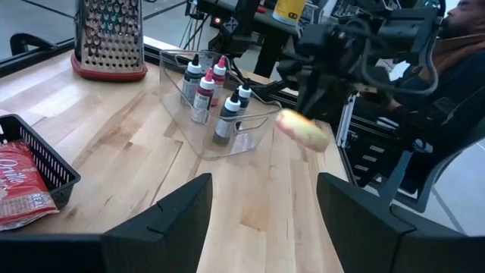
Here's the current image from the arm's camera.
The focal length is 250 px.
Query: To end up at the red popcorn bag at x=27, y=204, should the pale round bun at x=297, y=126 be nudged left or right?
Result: left
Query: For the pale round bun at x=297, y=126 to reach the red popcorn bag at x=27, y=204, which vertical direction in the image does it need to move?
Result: down
